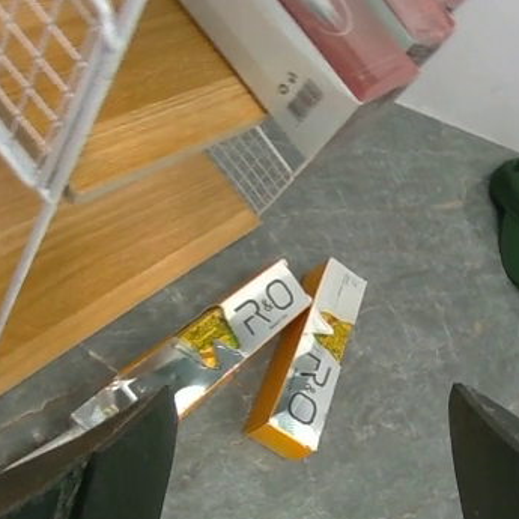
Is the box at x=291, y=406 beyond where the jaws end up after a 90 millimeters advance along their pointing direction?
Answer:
Yes.
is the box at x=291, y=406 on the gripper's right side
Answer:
No.
